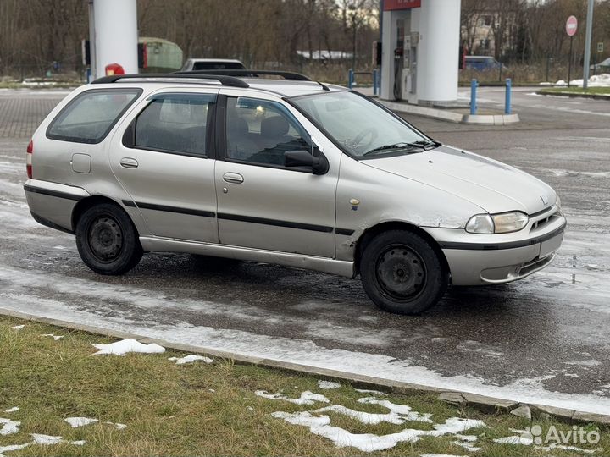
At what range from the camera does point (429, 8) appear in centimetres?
2462

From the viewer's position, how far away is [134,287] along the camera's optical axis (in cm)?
769

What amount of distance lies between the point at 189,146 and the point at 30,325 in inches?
80.7

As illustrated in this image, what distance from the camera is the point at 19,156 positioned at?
53.5 feet

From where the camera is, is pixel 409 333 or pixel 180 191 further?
pixel 180 191

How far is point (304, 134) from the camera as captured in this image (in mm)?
6996

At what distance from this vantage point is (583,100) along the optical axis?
33.2 meters

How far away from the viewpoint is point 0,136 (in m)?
19.9

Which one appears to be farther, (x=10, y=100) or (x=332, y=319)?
(x=10, y=100)

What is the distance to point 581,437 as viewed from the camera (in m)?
4.39

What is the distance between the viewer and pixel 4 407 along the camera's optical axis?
15.5 ft

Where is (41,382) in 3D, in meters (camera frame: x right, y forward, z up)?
(-1.48, 5.08, -0.86)

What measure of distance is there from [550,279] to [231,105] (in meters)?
3.06

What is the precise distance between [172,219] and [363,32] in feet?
194

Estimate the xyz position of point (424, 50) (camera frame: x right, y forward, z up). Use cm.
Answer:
(331, 2506, 493)

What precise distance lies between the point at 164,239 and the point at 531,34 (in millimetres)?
57792

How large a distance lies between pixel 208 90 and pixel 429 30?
59.5 ft

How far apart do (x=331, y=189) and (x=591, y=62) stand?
57.2 meters

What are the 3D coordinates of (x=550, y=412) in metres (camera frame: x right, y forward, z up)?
(1.26, 4.65, -0.94)

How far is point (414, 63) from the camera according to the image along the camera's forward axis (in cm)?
2625

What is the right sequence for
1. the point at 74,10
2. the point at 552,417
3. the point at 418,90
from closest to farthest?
the point at 552,417 < the point at 418,90 < the point at 74,10

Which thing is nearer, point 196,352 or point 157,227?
point 196,352

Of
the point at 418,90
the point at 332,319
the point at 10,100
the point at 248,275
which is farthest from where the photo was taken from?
the point at 10,100
